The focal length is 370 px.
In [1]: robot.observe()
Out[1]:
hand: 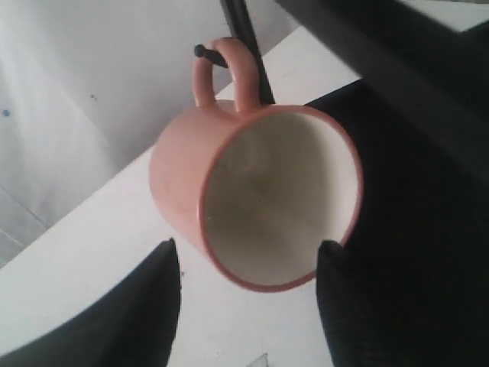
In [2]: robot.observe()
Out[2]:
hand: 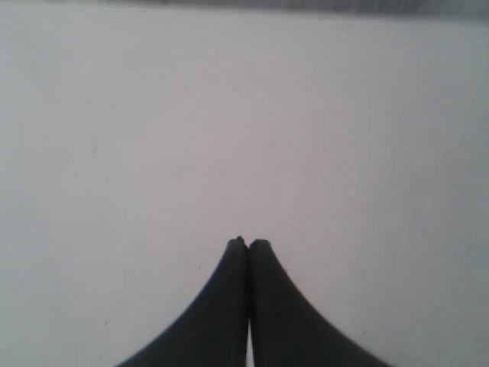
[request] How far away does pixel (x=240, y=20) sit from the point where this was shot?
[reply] 0.616 m.
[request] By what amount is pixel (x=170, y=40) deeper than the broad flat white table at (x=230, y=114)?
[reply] 0.116 m.
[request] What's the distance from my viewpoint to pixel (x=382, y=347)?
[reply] 0.291 m.
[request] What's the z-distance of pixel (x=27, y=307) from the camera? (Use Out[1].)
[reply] 0.488 m.
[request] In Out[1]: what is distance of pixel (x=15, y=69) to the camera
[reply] 0.530 m.
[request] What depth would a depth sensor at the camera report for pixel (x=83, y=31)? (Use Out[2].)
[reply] 0.609 m.
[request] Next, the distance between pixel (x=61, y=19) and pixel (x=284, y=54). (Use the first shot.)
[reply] 0.401 m.
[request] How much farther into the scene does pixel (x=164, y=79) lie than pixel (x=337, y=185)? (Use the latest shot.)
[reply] 0.128 m.
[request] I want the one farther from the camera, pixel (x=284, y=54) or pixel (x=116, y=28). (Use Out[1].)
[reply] Pixel (x=284, y=54).
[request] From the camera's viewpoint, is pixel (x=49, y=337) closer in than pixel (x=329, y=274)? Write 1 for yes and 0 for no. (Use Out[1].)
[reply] 1
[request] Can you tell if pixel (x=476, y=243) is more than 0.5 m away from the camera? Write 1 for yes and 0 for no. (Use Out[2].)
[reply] 0
